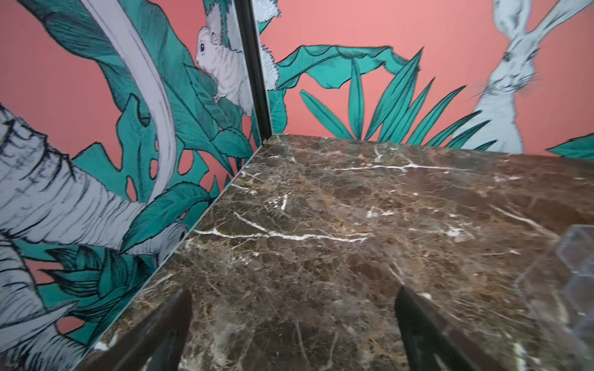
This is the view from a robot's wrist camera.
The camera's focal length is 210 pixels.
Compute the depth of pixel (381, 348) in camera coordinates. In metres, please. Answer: 0.211
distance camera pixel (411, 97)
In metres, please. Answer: 0.471
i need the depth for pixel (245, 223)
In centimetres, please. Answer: 35.4
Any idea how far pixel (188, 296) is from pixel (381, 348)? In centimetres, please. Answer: 21.2
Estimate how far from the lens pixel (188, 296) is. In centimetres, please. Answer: 9.5
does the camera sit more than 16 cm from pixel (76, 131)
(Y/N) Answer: Y.
